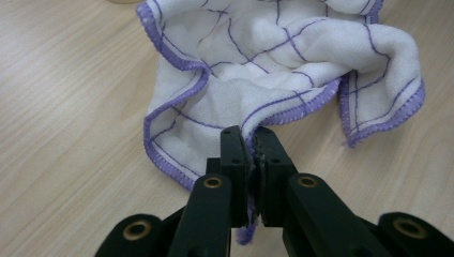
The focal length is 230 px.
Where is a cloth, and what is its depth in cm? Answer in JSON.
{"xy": [262, 58], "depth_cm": 16.8}
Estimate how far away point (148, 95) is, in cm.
17.3
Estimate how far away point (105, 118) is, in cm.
16.6
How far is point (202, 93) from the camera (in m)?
0.15
